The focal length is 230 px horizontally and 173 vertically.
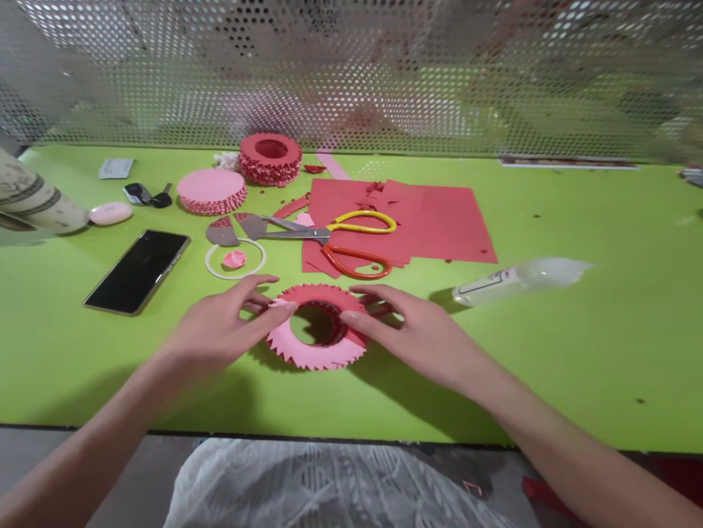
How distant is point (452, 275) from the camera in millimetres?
389

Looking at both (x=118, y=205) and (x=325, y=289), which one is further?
(x=118, y=205)

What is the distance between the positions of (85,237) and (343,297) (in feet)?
1.359

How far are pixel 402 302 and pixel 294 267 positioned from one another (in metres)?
0.162

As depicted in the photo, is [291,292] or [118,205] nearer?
[291,292]

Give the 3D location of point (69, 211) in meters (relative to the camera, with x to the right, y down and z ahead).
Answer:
(-0.404, -0.103, 0.245)

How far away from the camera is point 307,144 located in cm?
46.5

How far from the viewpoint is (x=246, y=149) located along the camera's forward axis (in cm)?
35.9

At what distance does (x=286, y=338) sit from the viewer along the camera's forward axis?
209 millimetres

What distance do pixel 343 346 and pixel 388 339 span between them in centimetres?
4.3

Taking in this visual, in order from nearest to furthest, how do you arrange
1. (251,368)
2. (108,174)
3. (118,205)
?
(251,368), (118,205), (108,174)

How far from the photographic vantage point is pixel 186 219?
331 mm

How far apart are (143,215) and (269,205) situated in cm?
21.6

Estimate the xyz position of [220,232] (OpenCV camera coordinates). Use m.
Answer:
(-0.207, -0.067, 0.331)

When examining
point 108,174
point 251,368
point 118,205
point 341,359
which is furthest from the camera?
point 108,174

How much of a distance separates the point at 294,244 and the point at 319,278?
0.269 feet

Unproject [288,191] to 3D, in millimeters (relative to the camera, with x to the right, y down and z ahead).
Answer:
(-115, -180, 413)

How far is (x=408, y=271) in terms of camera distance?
375mm

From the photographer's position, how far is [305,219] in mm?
379

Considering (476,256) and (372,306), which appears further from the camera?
(476,256)

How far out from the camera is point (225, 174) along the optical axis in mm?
347

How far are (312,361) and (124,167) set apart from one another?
0.552 meters

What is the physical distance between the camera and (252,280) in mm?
230
